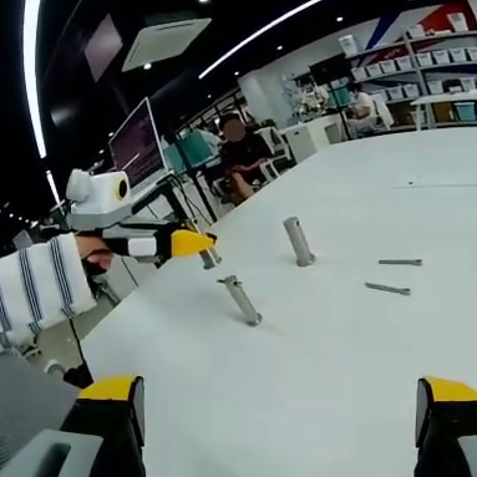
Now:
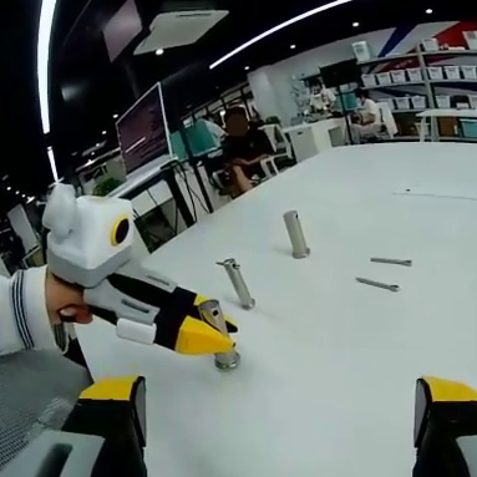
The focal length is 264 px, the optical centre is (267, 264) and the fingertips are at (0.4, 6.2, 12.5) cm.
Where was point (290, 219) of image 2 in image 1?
[291, 227]
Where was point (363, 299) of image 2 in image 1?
[372, 304]
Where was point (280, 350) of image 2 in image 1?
[288, 366]
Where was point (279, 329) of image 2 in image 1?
[286, 344]
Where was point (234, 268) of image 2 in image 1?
[236, 286]
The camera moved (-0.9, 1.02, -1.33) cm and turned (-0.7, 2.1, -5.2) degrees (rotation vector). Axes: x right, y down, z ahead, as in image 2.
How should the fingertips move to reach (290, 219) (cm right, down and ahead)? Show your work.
Match in image 1: (291, 227)
Lens distortion: small
With the camera's turn undone = (291, 227) rotated by (0.7, -2.1, 5.2) degrees = (285, 226)
Shift in y = 226 - 219 = 7 px, too small to triangulate
Depth by eye ≈ 34.3 cm
Right of the camera = (x - centre x) * depth / focal length = (290 - 267) * 34.3 / 264 = 3.0 cm
Down from the camera = (y - centre y) * depth / focal length = (219 - 264) * 34.3 / 264 = -5.8 cm
From the fingertips = (right, down, depth) - fingertips = (3.0, -5.8, 34.3) - (0.4, 6.2, 12.5) = (2.6, -12.0, 21.8) cm
If I closed now, would that point be between the fingertips? no
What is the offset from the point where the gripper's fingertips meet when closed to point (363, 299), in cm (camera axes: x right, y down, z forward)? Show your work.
Match in image 1: (372, 304)
Lens distortion: too large to triangulate
Depth by eye ≈ 26.0 cm
Right of the camera ≈ 10.0 cm
Down from the camera ≈ 3.6 cm
From the fingertips = (right, down, depth) - fingertips = (10.0, 3.6, 26.0) - (0.4, 6.2, 12.5) = (9.6, -2.6, 13.5) cm
If I closed now, would that point be between the fingertips? no
